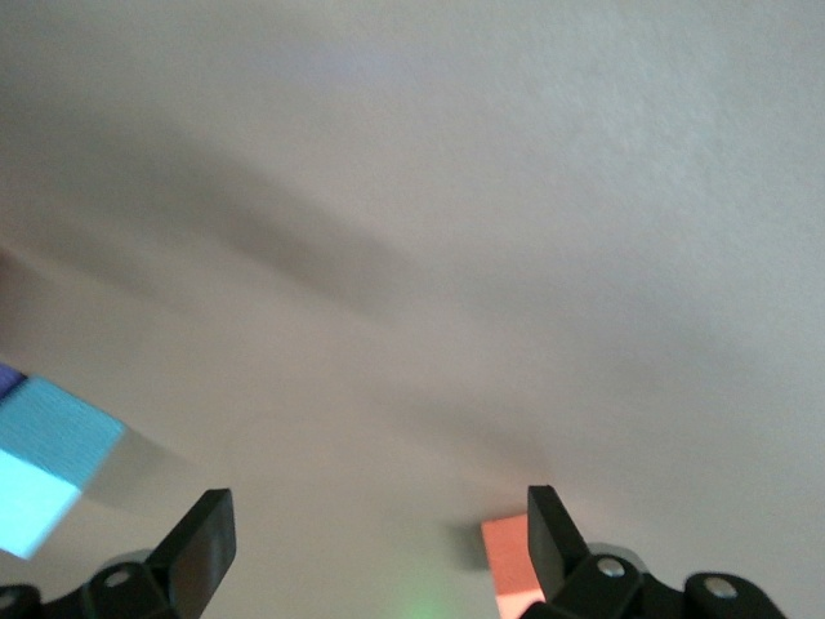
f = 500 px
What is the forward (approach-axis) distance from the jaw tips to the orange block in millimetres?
Roughly 177 mm.
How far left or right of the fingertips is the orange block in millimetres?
Right by 77 mm.
